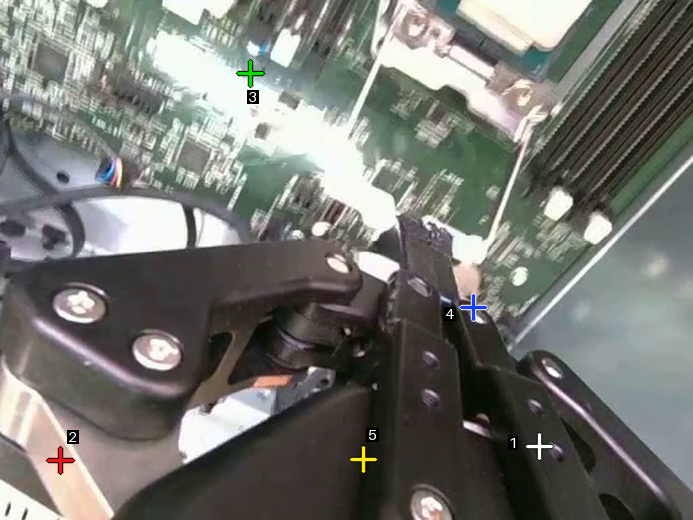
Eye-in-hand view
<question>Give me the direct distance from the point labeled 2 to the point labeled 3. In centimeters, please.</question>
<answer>16.4cm</answer>
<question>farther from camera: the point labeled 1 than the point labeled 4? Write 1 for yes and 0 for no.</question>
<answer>0</answer>
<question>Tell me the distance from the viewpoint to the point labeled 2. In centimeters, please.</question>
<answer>6.6cm</answer>
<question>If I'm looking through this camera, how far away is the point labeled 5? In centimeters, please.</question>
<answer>7.2cm</answer>
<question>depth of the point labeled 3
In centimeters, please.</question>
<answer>20.1cm</answer>
